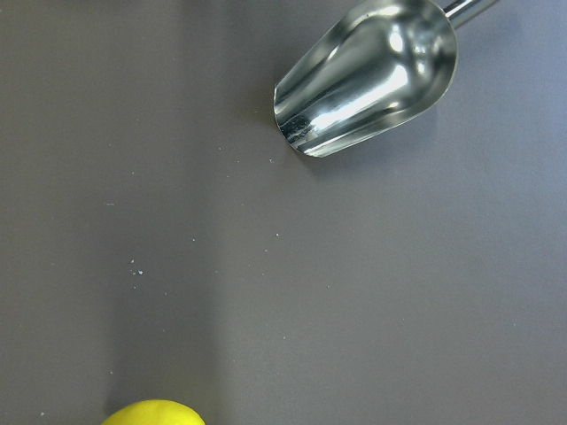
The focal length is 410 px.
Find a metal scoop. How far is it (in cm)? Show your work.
Location: (368, 80)
Endpoints: (343, 17), (426, 109)
Size in pixels = √((426 − 343)² + (109 − 17)²) = 124 px
Actual size ≈ 9.7 cm
Depth = focal length × actual size / size in pixels = 410 × 9.7 / 124 = 32.1 cm
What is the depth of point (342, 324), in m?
0.349
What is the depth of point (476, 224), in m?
0.355
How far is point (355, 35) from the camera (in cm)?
32.1
